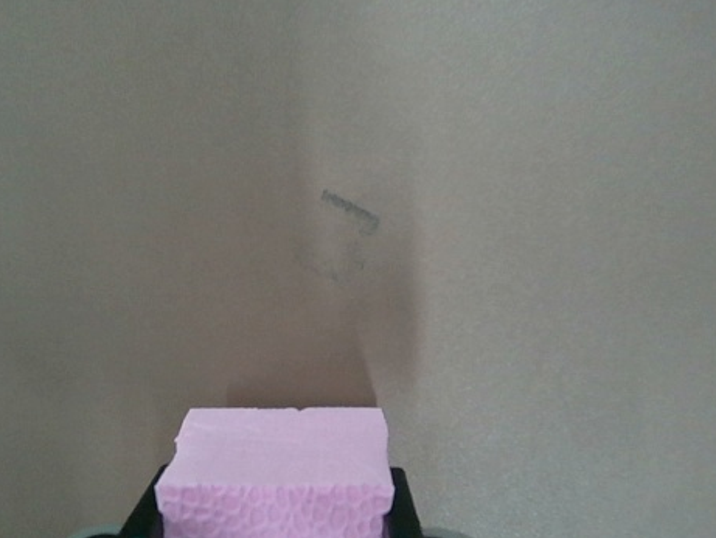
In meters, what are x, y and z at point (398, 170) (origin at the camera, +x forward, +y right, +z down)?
(0.188, 0.012, -0.030)

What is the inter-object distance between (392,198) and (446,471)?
89mm

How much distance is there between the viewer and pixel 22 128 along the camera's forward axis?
18.7 cm

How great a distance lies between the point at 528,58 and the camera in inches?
7.34

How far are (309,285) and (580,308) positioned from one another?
8.4 cm

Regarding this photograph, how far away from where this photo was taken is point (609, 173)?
7.41 inches

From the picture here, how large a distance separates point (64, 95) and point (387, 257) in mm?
114

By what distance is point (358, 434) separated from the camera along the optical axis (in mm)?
167

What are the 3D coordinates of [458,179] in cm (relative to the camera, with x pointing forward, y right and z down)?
(18.8, 3.1, -2.7)

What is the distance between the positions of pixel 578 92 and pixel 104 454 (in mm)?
189

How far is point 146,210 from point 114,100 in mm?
36

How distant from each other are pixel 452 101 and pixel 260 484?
0.124m

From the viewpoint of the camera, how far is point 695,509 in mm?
193

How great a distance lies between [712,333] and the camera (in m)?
0.191

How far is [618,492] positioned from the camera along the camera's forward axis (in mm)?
193

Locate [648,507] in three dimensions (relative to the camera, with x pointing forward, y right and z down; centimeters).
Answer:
(19.3, 9.2, 7.6)

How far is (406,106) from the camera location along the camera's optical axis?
187 millimetres

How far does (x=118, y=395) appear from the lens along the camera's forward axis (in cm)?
19.2
